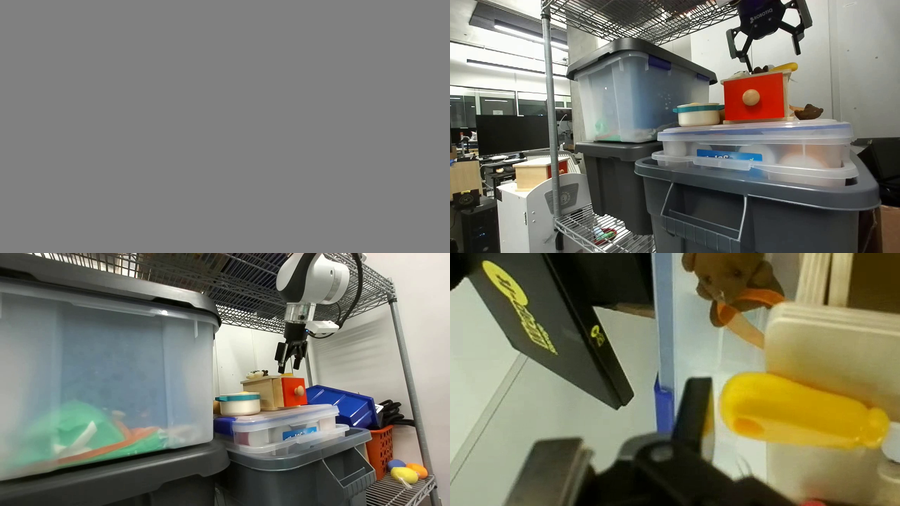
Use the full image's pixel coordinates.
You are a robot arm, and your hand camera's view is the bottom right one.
From where this photo was taken, how far away is the knife at column 800, row 412? Answer: Depth: 172 mm.
Distance of point column 756, row 273 from the lens? Answer: 270 mm.
Is point column 610, row 449 located more distant from the camera compared to point column 861, row 400? Answer: Yes
Depth comparison between point column 450, row 414 and point column 573, row 477: which is farther? Answer: The farther one is point column 450, row 414.
what is distance of point column 860, row 456 to the camera Answer: It's about 199 mm away.
If I'm looking through this camera, how far away is point column 884, row 327? Answer: It's 151 mm away.
Estimate the true distance between point column 450, row 414 and the knife at column 800, row 412. Answer: Approximately 1097 mm.
